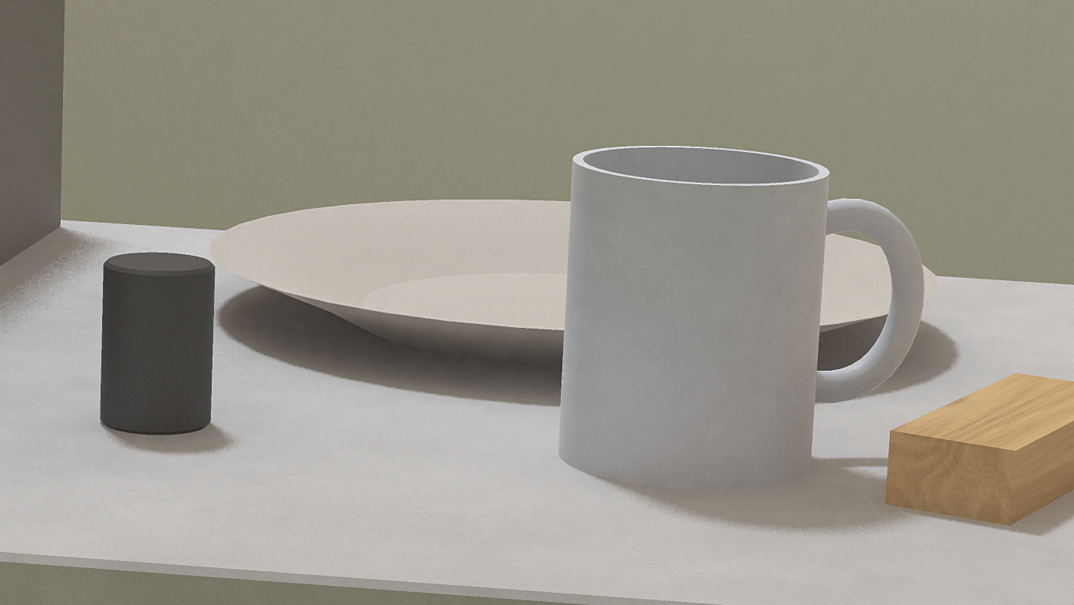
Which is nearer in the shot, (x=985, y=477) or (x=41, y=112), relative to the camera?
(x=985, y=477)

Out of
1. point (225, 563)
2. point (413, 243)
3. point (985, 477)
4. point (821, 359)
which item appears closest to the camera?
point (225, 563)

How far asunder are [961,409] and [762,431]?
6.4 cm

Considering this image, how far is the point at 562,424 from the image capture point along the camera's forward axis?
38.88 inches

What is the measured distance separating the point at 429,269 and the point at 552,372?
15.6cm

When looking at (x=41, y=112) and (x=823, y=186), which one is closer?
(x=823, y=186)

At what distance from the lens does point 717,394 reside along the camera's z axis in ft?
3.132

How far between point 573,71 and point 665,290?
9.462ft

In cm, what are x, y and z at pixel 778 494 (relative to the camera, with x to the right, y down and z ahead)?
(7.0, 5.6, 95.8)

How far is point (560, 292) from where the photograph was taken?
4.034 ft

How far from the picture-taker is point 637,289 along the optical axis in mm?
953

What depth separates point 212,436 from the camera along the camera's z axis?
99.7 centimetres

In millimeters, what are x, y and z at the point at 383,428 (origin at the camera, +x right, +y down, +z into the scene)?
(-47, 39, 1018)

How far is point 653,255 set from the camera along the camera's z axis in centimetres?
94.9

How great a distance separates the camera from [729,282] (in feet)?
3.113

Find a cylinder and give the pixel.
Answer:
[157, 343]

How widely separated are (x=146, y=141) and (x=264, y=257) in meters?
2.831

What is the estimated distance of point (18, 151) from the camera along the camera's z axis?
49.91 inches
